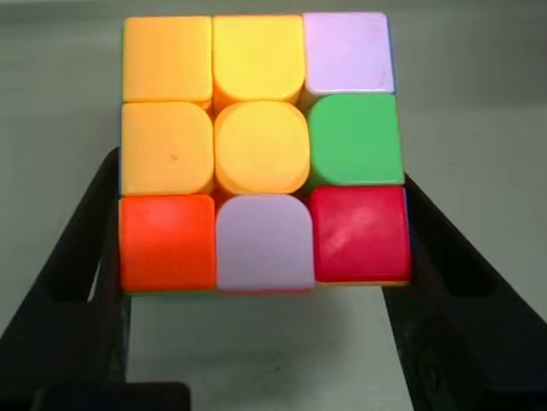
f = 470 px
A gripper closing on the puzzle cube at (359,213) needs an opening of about 0.8 in.
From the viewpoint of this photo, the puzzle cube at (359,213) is 3.8 in away.
